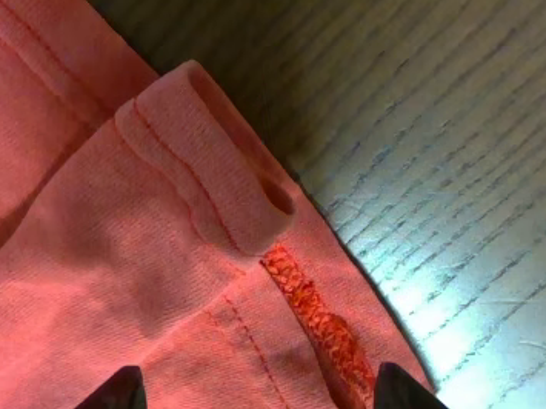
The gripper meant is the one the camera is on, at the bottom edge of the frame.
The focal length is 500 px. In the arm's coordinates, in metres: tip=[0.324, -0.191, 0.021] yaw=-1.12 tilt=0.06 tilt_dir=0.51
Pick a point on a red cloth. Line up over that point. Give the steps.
Red cloth: at (17, 252)
Spot straight below the gripper: (257, 320)
Gap right in the picture ≈ -0.055 m
Gap up in the picture ≈ 0.020 m
Picture right, in the arm's axes = (cos(yaw), sin(yaw)) = (cos(-1.12), sin(-1.12)) = (0.436, -0.900)
Picture up, in the arm's axes = (-sin(yaw), cos(yaw)) = (0.900, 0.436)
Move = gap right × picture right + gap up × picture up = -0.055 × (0.436, -0.900) + 0.020 × (0.900, 0.436) = (-0.006, 0.058) m
Goal = tip + move = (0.324, -0.191) + (-0.006, 0.058) = (0.318, -0.133) m
Length of the move = √((-0.006)² + 0.058²) = 0.058 m
Lined up before the move (within 0.02 m)? 0.058 ≥ 0.02, so no
